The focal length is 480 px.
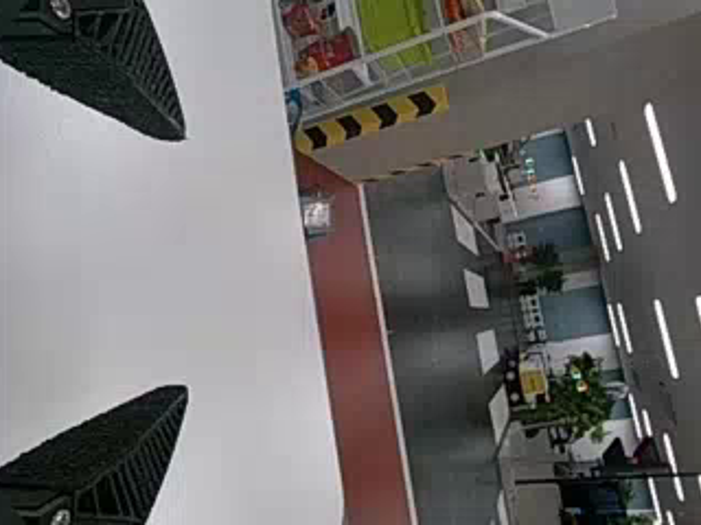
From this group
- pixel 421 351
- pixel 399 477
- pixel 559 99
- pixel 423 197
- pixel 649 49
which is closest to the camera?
pixel 649 49

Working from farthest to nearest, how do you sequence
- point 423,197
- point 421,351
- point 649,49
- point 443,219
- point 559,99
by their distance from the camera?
point 443,219 → point 423,197 → point 421,351 → point 559,99 → point 649,49

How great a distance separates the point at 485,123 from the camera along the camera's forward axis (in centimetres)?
248.4

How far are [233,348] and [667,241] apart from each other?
289.58 inches

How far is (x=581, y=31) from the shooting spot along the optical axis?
194.7 cm

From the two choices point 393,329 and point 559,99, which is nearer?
point 559,99

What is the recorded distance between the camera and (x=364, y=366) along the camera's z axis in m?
2.78

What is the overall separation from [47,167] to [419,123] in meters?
2.25

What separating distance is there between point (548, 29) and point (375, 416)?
2.18m

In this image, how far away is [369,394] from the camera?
2.76m

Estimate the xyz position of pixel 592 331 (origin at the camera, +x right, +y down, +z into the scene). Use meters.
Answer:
(5.805, 1.656, 11.052)

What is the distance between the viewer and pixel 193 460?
339 mm

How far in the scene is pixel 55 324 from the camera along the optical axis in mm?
277

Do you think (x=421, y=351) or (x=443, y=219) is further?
(x=443, y=219)

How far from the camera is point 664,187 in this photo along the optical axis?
19.158 feet

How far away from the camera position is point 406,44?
1.49 meters

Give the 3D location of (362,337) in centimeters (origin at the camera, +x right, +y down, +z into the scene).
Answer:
(7.6, 45.1, 285.0)

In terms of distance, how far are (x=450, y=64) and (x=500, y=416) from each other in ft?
21.06

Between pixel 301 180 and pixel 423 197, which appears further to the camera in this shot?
pixel 423 197

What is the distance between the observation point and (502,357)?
8746 mm

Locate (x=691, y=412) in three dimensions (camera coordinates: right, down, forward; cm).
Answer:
(512.7, 226.2, 682.2)

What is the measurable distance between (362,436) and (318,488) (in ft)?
7.23

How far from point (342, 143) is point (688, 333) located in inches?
241.33
